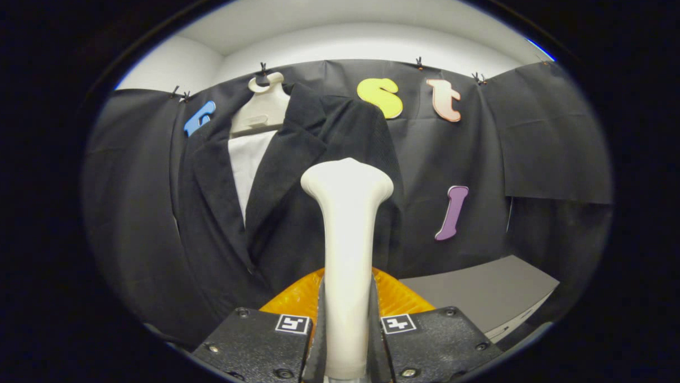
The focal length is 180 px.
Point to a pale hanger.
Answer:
(264, 108)

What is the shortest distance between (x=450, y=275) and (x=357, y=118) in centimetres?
46.1

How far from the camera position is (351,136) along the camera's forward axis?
0.202m

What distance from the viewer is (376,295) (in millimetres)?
87

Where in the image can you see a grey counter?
[491,289]

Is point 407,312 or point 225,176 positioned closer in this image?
point 407,312

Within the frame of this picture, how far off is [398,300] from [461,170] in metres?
0.682

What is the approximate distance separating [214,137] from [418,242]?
2.353 ft

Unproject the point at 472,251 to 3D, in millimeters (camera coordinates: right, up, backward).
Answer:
(600, -312, -606)

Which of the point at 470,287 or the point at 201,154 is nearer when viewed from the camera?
the point at 201,154

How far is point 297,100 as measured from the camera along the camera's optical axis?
198mm

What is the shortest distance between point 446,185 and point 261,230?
0.635 metres

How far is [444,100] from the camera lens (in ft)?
1.750

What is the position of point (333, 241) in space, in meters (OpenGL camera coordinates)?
(-0.004, -0.038, -0.114)

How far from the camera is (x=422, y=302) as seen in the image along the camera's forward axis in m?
0.073

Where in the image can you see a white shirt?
[250,160]

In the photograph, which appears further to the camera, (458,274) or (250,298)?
(458,274)

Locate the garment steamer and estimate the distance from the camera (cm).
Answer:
[347,245], 11.1 cm

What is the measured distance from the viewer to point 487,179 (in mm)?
575

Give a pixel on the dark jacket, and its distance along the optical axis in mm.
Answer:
(277, 206), 180 mm

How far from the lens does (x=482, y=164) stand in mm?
569

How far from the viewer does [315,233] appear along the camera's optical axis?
7.71 inches
